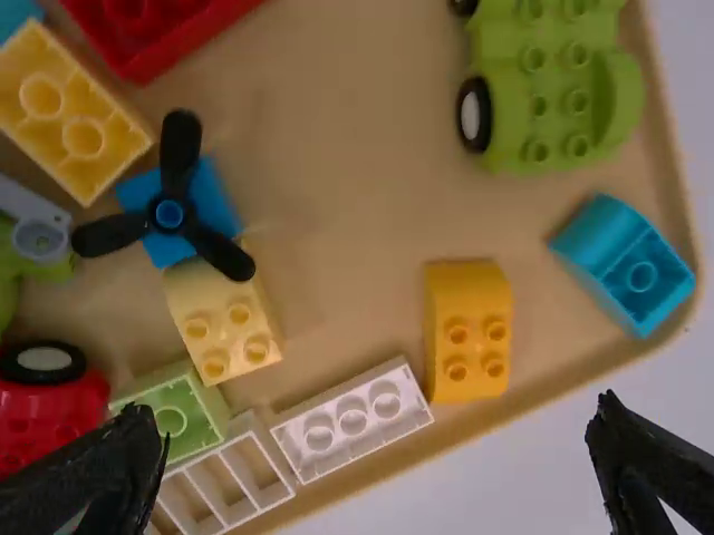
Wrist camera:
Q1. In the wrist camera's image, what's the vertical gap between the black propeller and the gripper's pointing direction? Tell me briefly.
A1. It's 24 millimeters up.

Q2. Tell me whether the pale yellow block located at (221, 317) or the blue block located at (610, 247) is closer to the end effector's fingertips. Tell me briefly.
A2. Closest is the pale yellow block.

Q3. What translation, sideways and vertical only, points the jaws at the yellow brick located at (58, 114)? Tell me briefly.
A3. 103 millimeters left and 57 millimeters up.

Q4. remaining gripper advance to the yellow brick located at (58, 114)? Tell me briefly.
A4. 82 millimeters forward.

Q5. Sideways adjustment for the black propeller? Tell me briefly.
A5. From here, 69 millimeters left.

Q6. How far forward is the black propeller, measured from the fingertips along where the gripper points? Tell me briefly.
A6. 75 millimeters forward.

